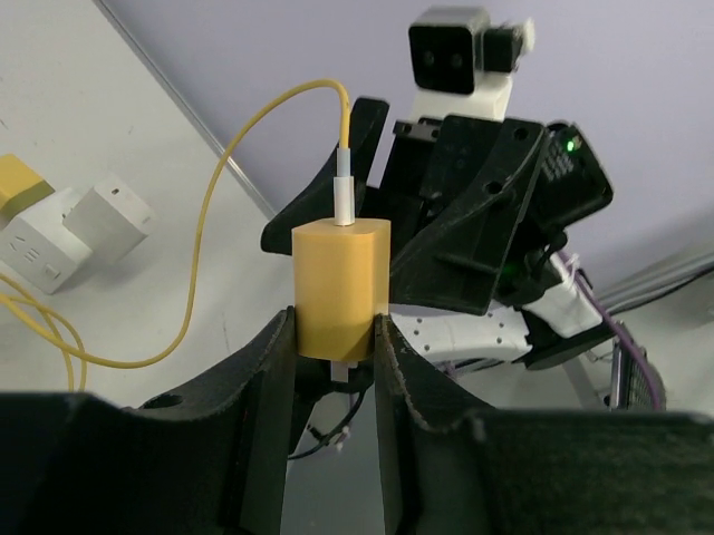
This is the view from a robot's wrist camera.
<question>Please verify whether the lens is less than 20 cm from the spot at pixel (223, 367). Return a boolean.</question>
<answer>true</answer>
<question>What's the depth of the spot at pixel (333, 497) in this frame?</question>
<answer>Maybe 54.4 cm.</answer>
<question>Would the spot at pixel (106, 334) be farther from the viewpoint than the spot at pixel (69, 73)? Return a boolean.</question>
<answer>false</answer>
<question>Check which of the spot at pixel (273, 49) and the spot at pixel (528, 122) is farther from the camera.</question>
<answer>The spot at pixel (273, 49), I'd say.</answer>
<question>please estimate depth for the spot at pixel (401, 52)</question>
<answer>Depth: 62.7 cm.</answer>
